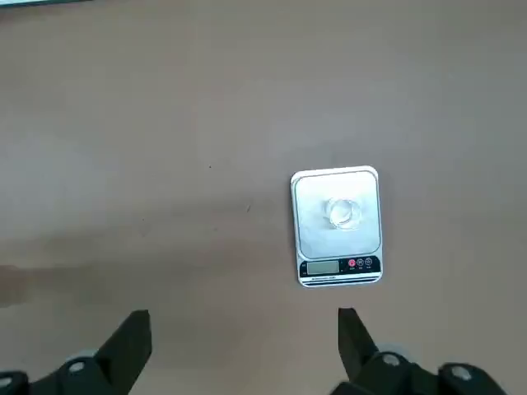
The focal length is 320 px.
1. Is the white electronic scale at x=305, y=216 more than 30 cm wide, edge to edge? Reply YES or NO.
NO
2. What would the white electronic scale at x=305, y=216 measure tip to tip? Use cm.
Approx. 20.2 cm
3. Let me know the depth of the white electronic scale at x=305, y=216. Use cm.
Approx. 53.2 cm
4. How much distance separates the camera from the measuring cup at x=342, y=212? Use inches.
Approx. 20.7 in
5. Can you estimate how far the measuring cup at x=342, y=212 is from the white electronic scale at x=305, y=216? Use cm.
Approx. 6.1 cm
